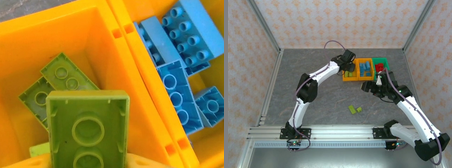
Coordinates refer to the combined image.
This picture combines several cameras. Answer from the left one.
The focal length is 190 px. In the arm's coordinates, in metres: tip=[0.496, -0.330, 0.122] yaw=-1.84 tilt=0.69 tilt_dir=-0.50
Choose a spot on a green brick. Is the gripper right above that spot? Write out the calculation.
Green brick: pixel (88, 136)
Spot straight below the gripper: (88, 162)
Offset right in the image ≈ -0.002 m
Offset up in the image ≈ 0.013 m
Image right, in the arm's axes = (cos(yaw), sin(yaw)) = (cos(-1.84), sin(-1.84)) = (-0.266, -0.964)
Image up, in the arm's axes = (-sin(yaw), cos(yaw)) = (0.964, -0.266)
Move = offset right × image right + offset up × image up = -0.002 × (-0.266, -0.964) + 0.013 × (0.964, -0.266) = (0.013, -0.002) m
New position = tip + move = (0.496, -0.330) + (0.013, -0.002) = (0.509, -0.332) m
Distance to move = √(0.013² + (-0.002)²) = 0.013 m
Lined up (within 0.02 m)? 0.013 < 0.02, so yes
